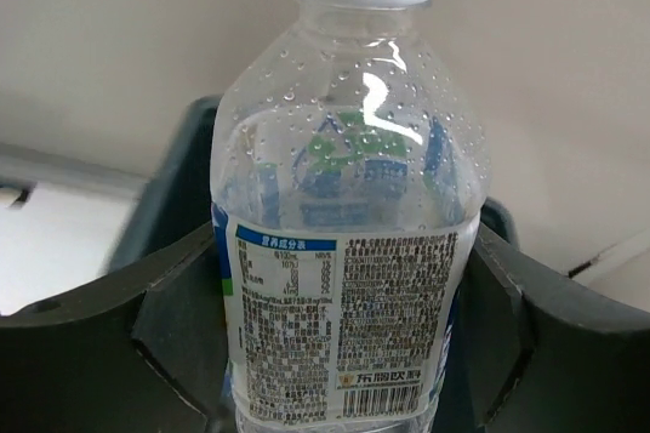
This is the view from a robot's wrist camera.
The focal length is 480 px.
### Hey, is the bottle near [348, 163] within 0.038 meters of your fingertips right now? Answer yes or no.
no

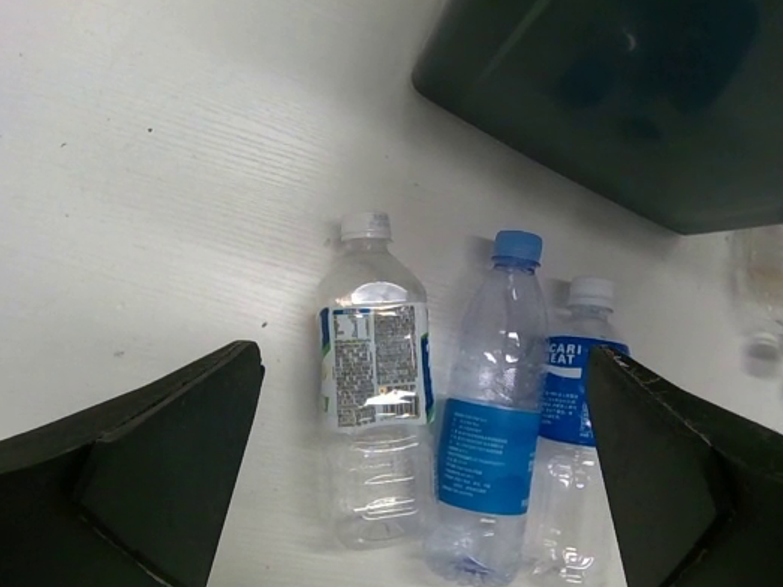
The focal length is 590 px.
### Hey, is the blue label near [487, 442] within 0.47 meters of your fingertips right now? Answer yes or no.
yes

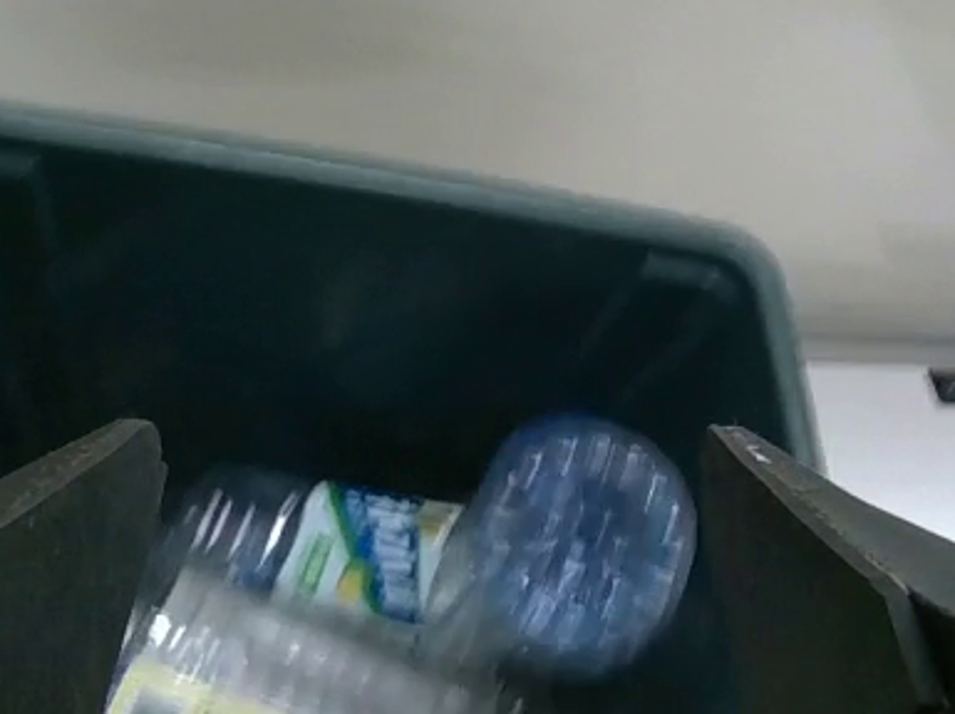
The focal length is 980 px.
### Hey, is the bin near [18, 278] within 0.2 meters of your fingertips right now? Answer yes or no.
no

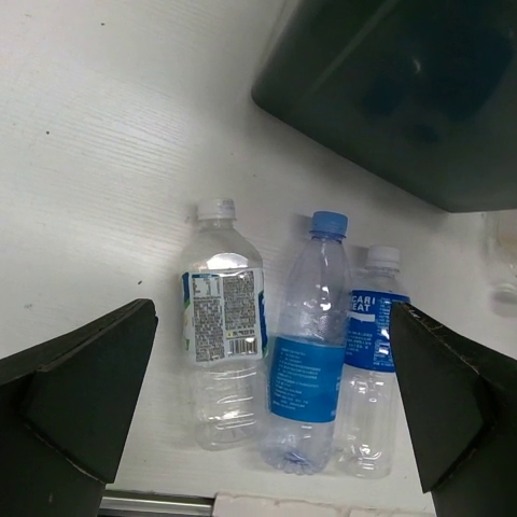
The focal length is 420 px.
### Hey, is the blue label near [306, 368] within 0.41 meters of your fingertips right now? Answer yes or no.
yes

